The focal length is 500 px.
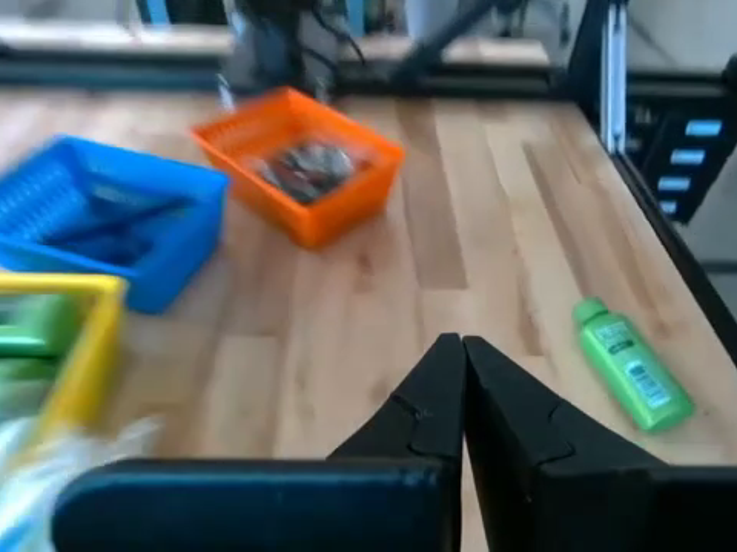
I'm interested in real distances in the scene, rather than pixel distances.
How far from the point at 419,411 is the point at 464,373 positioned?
16 millimetres

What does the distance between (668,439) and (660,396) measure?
0.03 meters

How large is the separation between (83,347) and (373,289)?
0.18m

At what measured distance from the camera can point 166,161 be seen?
0.38 meters

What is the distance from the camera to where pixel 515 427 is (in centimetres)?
6.4

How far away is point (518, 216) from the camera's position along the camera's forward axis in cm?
42.9

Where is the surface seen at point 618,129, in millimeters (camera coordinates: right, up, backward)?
(264, 155, -503)

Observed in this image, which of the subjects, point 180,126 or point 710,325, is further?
point 180,126

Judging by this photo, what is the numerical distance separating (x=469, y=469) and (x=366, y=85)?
44.5 cm

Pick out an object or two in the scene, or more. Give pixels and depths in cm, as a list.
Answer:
- bottle (630,364): 29.5 cm
- orange basket (298,161): 42.8 cm

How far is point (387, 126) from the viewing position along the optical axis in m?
0.53

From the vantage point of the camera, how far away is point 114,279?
302 millimetres

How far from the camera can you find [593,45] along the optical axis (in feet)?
1.71

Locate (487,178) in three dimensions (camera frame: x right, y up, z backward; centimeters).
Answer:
(11.4, 9.3, -46.7)

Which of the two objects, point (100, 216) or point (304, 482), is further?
point (100, 216)

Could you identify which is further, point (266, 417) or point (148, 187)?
point (148, 187)

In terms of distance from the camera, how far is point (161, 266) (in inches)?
12.99

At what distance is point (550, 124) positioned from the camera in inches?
21.29
